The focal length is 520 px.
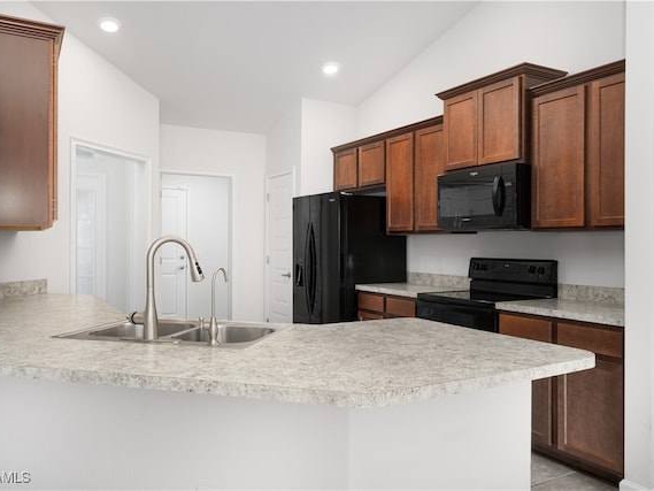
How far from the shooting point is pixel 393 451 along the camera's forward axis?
4.77 feet

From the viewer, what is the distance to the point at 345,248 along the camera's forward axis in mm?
4589

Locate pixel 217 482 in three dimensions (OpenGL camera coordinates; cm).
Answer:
(-32, -70, -154)

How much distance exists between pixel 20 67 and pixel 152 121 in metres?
3.05

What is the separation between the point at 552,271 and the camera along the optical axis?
3.48 metres

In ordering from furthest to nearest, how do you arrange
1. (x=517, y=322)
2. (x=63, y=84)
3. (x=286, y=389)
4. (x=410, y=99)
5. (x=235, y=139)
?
(x=235, y=139) → (x=410, y=99) → (x=63, y=84) → (x=517, y=322) → (x=286, y=389)

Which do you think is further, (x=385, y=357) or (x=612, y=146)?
(x=612, y=146)

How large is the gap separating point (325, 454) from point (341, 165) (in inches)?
165

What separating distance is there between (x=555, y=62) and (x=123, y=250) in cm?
533

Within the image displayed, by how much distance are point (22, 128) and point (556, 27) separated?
10.8ft

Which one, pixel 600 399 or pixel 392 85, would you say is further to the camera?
pixel 392 85

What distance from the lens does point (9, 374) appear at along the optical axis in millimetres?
1438

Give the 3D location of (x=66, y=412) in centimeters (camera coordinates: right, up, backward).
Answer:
(-83, -53, -164)

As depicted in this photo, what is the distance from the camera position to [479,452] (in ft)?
5.26

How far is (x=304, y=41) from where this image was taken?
4482 millimetres

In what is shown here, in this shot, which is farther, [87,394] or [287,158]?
[287,158]

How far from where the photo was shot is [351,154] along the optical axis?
5204 millimetres

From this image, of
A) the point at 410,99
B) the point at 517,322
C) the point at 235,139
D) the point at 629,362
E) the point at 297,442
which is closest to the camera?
the point at 297,442

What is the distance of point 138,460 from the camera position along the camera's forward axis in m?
1.60

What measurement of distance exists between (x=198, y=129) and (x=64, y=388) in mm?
4891

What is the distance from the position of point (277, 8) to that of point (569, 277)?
9.46 ft

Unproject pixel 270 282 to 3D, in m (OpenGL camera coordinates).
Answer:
(-0.68, -0.44, -6.26)

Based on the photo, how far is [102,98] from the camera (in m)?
4.38
